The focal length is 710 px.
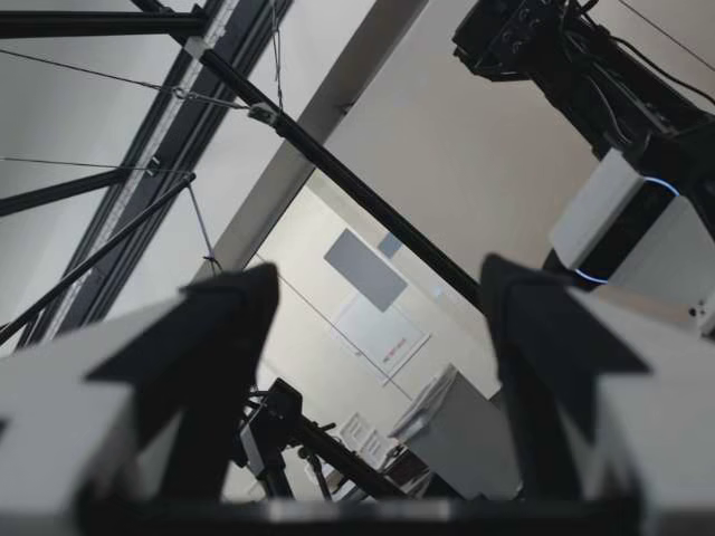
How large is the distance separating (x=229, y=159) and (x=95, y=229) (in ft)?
3.24

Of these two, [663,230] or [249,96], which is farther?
[249,96]

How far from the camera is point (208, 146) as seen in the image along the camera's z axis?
4.42 meters

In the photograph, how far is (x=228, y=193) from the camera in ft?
14.82

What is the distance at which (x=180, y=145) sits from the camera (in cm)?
435.8

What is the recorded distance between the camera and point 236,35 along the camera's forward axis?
13.788 feet

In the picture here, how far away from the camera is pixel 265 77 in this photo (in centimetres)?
426.5

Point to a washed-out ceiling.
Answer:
(469, 144)

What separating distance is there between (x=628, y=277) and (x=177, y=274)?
4.53 metres

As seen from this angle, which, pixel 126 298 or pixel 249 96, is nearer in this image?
pixel 249 96

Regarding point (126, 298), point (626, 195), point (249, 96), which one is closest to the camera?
point (626, 195)

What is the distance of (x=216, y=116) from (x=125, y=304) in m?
1.46

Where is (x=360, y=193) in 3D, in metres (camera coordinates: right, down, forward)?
(0.008, -0.112, 0.940)

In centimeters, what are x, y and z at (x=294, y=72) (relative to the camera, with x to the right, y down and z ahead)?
(-35.5, -123.0, 423.4)

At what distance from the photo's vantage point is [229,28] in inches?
165.40

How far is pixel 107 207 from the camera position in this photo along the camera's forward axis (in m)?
4.50

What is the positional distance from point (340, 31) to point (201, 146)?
108.6 cm

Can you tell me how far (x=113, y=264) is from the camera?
4731 millimetres
